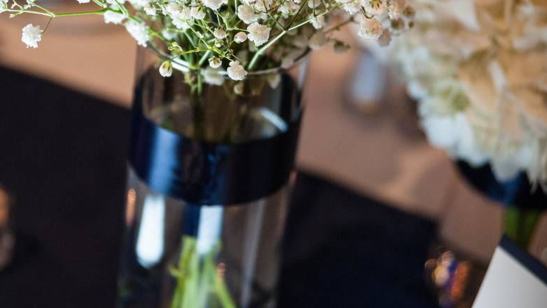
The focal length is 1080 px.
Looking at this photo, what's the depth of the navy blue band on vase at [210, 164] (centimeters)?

About 51.3 cm

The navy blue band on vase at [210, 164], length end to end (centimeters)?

About 7.7 cm

